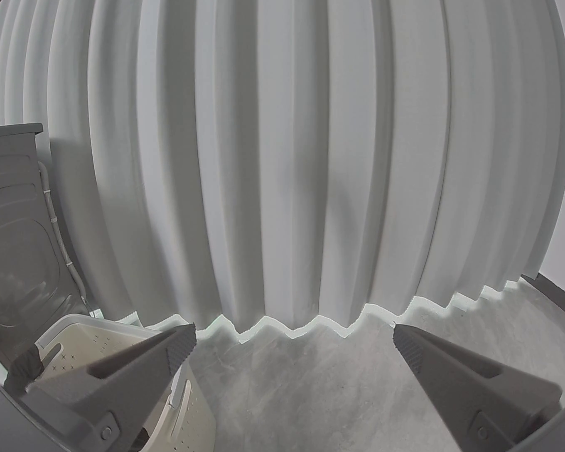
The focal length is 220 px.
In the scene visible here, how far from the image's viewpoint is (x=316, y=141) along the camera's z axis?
58.2cm

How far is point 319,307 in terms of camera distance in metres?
0.824

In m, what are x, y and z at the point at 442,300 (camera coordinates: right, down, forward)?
(0.700, 0.334, 0.787)

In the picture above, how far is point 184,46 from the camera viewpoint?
1.560 ft

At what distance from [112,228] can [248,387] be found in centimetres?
68.4

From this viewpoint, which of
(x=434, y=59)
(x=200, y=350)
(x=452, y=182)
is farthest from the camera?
(x=200, y=350)

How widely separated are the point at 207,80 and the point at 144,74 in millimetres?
221

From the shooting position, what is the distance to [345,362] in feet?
2.161

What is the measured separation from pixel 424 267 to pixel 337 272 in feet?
1.294

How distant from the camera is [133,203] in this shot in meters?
0.654

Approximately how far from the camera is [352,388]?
1.843ft

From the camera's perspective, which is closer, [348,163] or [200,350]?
[348,163]

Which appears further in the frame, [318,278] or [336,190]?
[318,278]

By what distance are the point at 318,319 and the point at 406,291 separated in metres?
0.369

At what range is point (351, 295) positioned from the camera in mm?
729

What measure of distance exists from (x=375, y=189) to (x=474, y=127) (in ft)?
1.451

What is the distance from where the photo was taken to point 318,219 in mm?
674

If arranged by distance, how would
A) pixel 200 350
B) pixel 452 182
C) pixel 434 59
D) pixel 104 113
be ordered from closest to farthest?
pixel 434 59 < pixel 104 113 < pixel 452 182 < pixel 200 350

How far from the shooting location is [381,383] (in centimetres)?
56.1

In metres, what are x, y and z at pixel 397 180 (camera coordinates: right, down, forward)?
(0.376, -0.147, 0.645)

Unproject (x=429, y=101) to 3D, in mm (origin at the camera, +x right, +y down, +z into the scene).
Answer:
(442, -374, 507)

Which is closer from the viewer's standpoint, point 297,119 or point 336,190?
point 297,119

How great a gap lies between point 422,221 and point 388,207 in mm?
127
